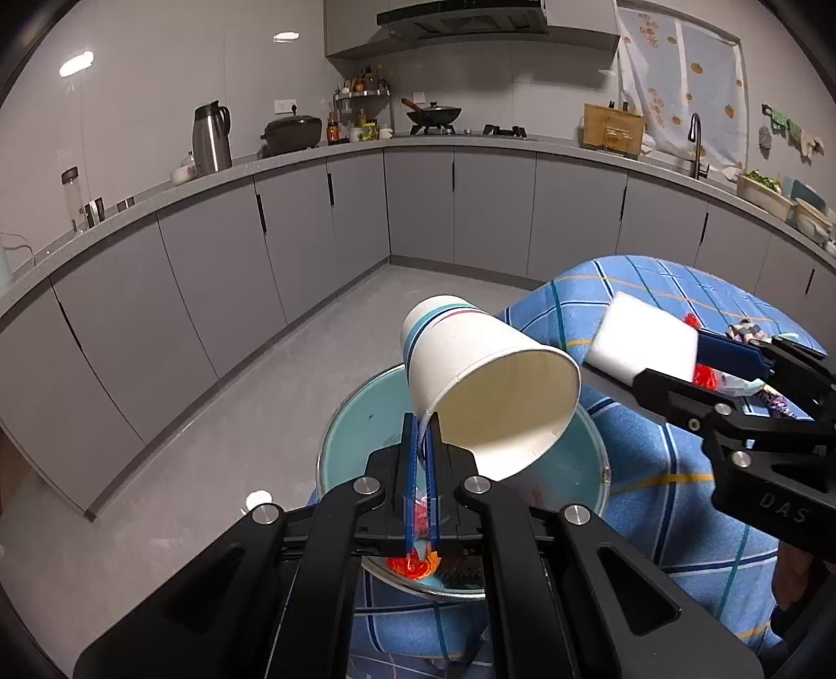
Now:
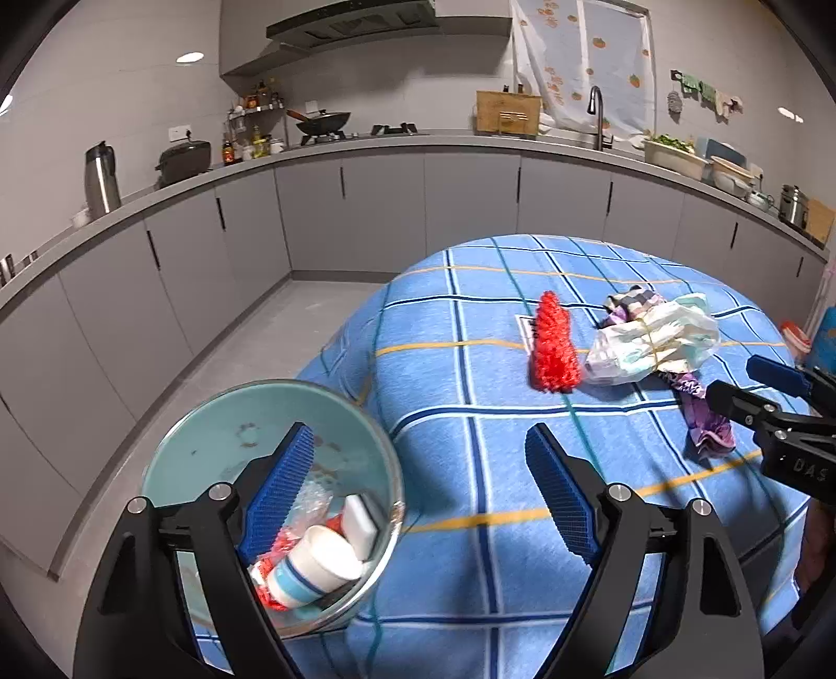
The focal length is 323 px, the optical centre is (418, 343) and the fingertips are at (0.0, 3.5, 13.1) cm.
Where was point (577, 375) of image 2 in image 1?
[715, 383]
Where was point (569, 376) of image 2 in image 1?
[710, 383]
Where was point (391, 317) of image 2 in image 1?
[570, 314]
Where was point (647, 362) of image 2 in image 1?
[758, 382]
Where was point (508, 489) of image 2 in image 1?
[687, 457]
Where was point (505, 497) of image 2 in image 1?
[688, 462]
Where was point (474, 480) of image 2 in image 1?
[667, 448]
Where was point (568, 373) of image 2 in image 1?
[710, 381]
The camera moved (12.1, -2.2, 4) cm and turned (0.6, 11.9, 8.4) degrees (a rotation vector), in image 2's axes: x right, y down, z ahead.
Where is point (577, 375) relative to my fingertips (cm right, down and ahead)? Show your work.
Match in image 1: (715, 383)
Lens distortion: too large to triangulate
Depth by eye ≈ 23.1 cm
Right of the camera ≈ 12.4 cm
Down from the camera ≈ 2.6 cm
From the fingertips = (right, down, depth) - fingertips = (12.4, 2.6, 23.1) - (0.0, 3.5, 13.1) = (12.4, -0.9, 10.0) cm
Is that point where the fingertips would close? no
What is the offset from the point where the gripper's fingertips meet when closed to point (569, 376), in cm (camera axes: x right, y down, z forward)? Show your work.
Match in image 1: (710, 383)
Lens distortion: too large to triangulate
Depth by eye ≈ 23.0 cm
Right of the camera ≈ 11.7 cm
Down from the camera ≈ 2.6 cm
From the fingertips = (right, down, depth) - fingertips = (11.7, 2.6, 23.0) - (0.0, 3.5, 13.1) = (11.7, -0.9, 9.9) cm
Is that point where the fingertips would close? no
